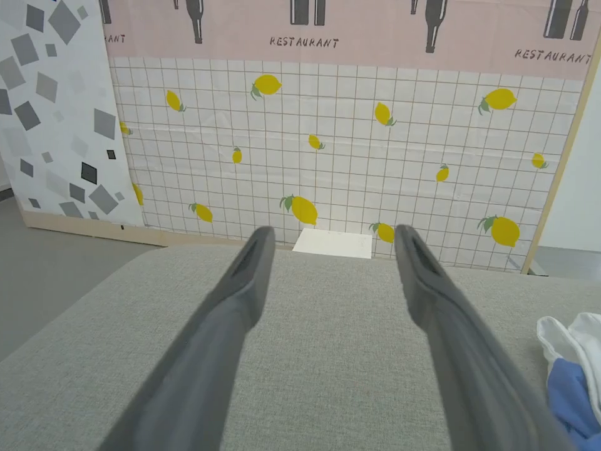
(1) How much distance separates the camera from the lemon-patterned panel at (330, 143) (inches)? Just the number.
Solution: 33.4
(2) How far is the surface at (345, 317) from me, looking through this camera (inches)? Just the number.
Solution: 12.1
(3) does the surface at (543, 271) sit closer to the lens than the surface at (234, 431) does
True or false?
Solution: false
